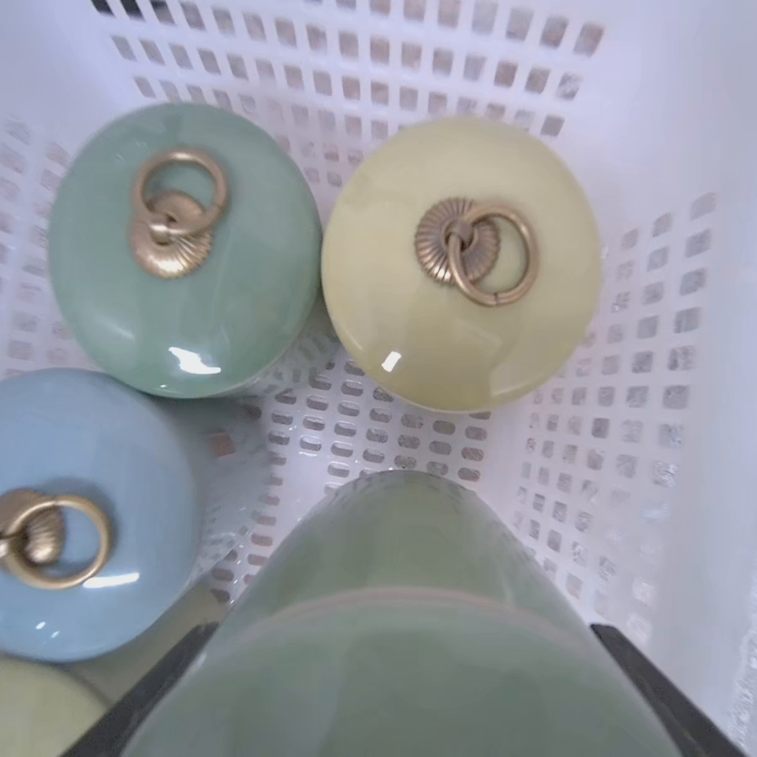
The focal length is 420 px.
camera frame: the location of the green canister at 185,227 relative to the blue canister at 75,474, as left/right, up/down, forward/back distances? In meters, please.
Right by 0.033 m, up by 0.063 m and back by 0.004 m
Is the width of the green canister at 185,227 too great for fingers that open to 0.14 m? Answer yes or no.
No
